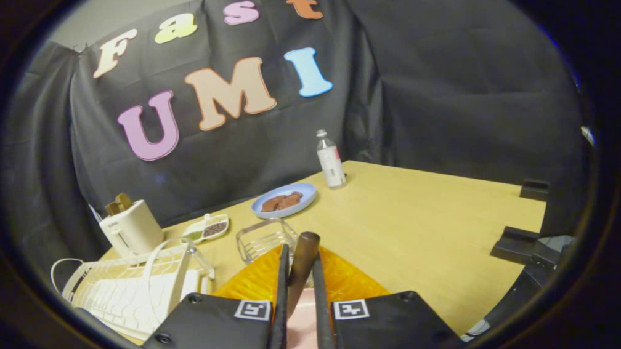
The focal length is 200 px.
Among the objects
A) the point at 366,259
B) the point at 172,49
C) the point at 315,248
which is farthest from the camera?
the point at 172,49

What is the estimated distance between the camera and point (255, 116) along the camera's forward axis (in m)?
0.877

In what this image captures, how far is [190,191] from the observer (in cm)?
82.5

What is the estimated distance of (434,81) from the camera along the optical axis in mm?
742

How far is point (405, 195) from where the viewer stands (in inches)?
18.08

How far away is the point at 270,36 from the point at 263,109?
49.8cm

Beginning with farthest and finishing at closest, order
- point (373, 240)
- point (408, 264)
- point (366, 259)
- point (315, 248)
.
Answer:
point (373, 240) > point (366, 259) > point (408, 264) > point (315, 248)

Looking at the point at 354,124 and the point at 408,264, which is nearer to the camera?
the point at 408,264

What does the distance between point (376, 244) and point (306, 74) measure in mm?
946

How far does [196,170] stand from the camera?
2.690ft

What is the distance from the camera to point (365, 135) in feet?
3.395

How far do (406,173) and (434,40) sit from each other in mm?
799

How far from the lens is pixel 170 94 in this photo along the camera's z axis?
70.1cm

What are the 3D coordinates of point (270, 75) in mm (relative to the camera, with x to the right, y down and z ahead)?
(-191, -556, 861)

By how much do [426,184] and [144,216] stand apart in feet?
2.692

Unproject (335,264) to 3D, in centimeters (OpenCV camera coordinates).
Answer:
(1.6, 6.4, 11.3)

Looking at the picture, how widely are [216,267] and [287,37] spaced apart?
119.4cm

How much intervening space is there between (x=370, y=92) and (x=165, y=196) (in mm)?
1245

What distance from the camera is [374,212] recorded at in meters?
0.424

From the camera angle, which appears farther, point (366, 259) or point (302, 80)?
point (302, 80)

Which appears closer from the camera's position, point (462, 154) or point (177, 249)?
point (177, 249)

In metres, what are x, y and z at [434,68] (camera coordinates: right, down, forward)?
(0.609, -0.584, 0.709)

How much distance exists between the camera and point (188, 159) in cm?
79.9
